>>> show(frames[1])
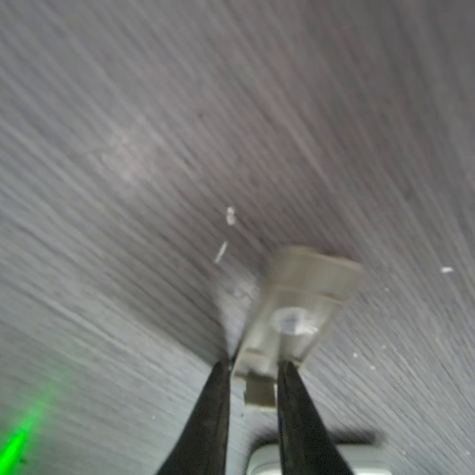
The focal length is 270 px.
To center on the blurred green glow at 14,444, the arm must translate left.
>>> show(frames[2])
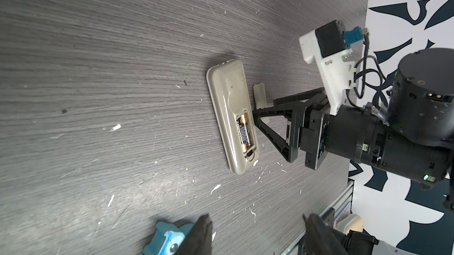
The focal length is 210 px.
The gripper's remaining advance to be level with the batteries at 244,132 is 158mm.
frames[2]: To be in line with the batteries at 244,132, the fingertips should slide 13mm left.
